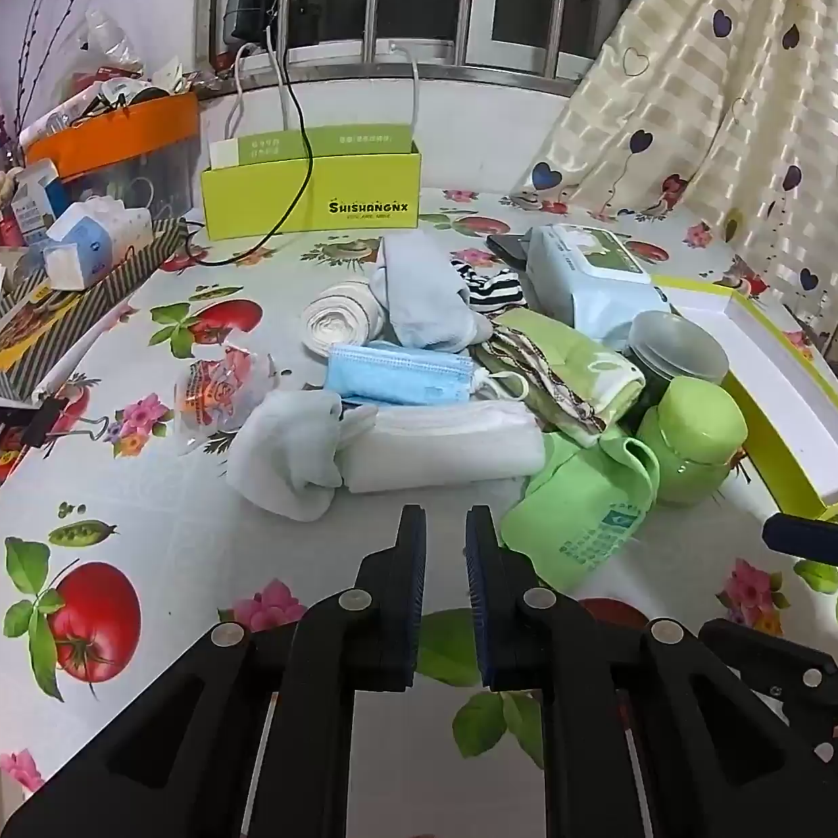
1. Quick one: is the light-green jar at pixel (695, 440) farther from the lens than the yellow-green box at pixel (309, 196), or closer?
closer
2. Is the light-green jar at pixel (695, 440) positioned on the right or on the left of the striped cloth at pixel (492, 284), as seen in the image?
right
3. is the yellow-green box at pixel (309, 196) farther from the camera than the white roll at pixel (336, 318) or closer? one word please
farther
4. Considering only the image's vertical axis, to reach the blue face mask at pixel (397, 372), which way does the yellow-green box at pixel (309, 196) need to move?
down
5. Answer farther or closer: relative to the camera, which way must the striped cloth at pixel (492, 284) move to reach the yellow-green box at pixel (309, 196)?
farther
6. To get to the striped cloth at pixel (492, 284), what vertical direction in the photo does the light-green jar at pixel (695, 440) need to move in?
up
7. In the camera's frame, what displacement brings the folded white towel at pixel (445, 450) to where the blue face mask at pixel (397, 372) is? Give left/right, up/down and forward/back. Use m. No need to be exact.
0.03 metres to the left, 0.04 metres up, 0.03 metres forward
8. To get the light-green jar at pixel (695, 440) over to the white roll at pixel (336, 318), would it have to go right or left in the image?
left
